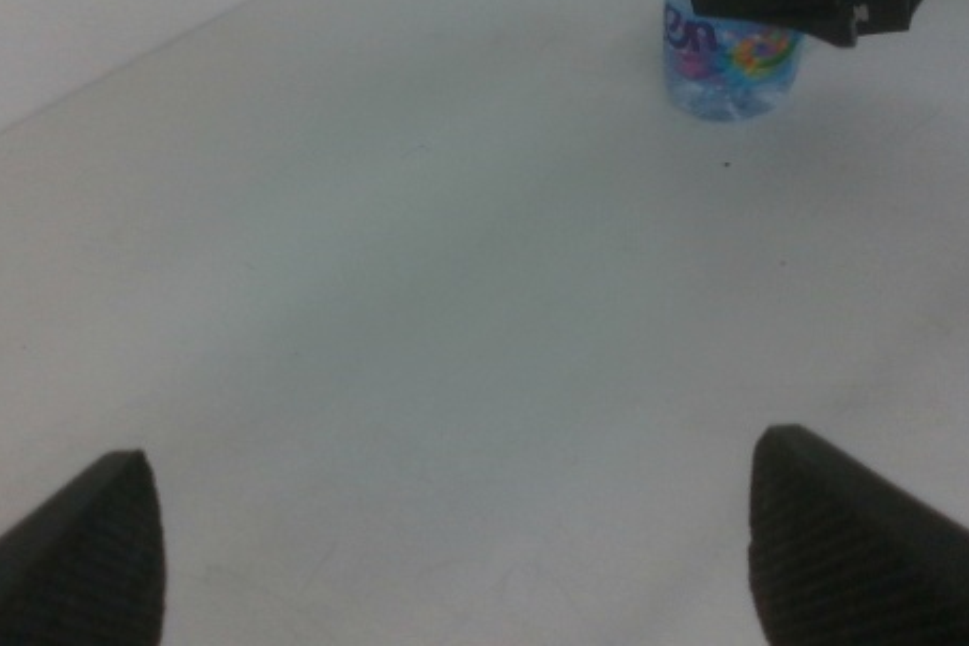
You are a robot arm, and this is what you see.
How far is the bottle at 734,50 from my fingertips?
I'd put it at 37.3 cm.
